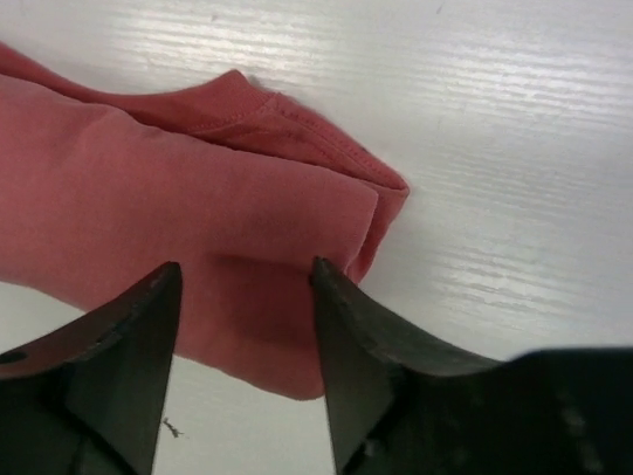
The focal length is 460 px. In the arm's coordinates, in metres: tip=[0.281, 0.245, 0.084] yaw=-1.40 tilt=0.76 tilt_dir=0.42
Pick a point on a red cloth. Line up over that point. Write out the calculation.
Red cloth: pixel (29, 178)
Going straight down, the gripper lands at: (257, 260)
Error right in the picture ≈ -0.084 m
Error up in the picture ≈ 0.030 m
Picture right, in the arm's axes = (cos(yaw), sin(yaw)) = (cos(-1.40), sin(-1.40)) = (0.170, -0.985)
Picture up, in the arm's axes = (-sin(yaw), cos(yaw)) = (0.985, 0.170)
Move = error right × picture right + error up × picture up = -0.084 × (0.170, -0.985) + 0.030 × (0.985, 0.170) = (0.015, 0.088) m
New position = tip + move = (0.281, 0.245) + (0.015, 0.088) = (0.296, 0.333) m
Length of the move = √(0.015² + 0.088²) = 0.089 m
Already lined up (within 0.02 m)? 0.089 ≥ 0.02, so no
